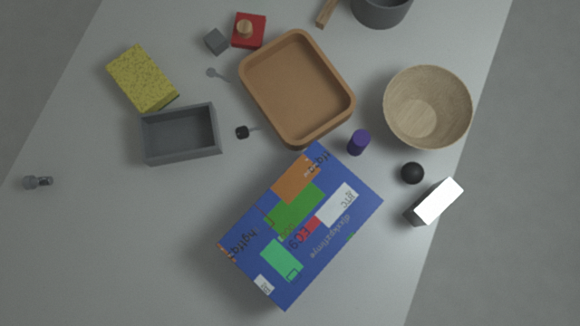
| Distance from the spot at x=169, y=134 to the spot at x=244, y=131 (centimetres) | 13.2 |
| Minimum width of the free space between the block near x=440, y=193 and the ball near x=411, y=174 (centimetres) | 2.0 |
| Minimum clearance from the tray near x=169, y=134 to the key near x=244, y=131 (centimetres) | 2.8 |
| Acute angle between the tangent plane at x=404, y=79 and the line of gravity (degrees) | 26 |
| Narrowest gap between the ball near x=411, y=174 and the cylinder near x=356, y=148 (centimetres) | 7.1 |
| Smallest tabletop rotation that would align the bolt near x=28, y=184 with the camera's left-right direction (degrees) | 6 |
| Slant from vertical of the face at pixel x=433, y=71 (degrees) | 22 |
